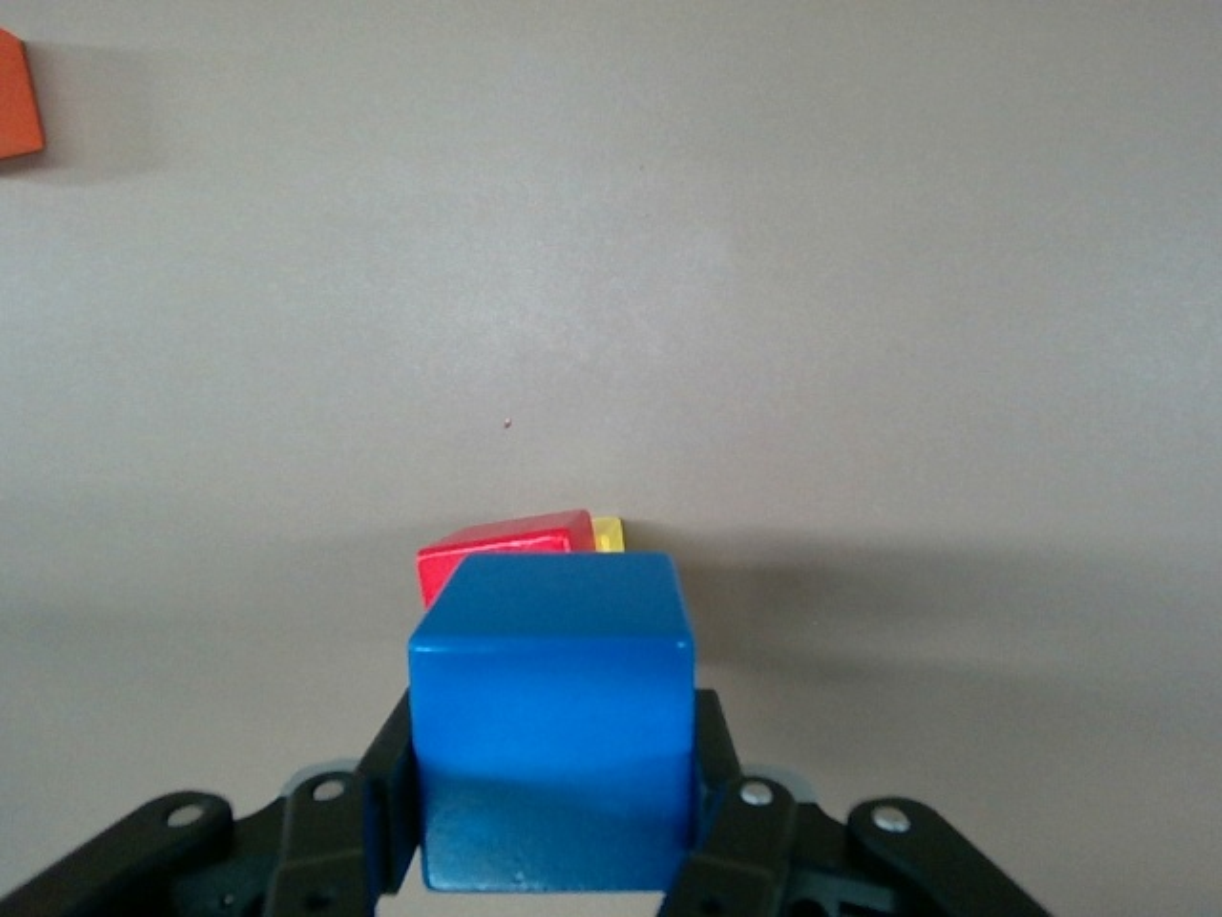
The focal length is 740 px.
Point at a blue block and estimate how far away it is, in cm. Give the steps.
Position in the image: (548, 660)
Opposite edges: (413, 721), (694, 721)
Apparent size = 694 - 413 = 281 px
Actual size ~ 4.8 cm
Distance from the camera = focal length * actual size / apparent size = 740 * 4.8 / 281 = 12.6 cm
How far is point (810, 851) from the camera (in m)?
0.108
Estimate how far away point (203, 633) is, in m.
0.341
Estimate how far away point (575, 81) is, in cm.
30.8
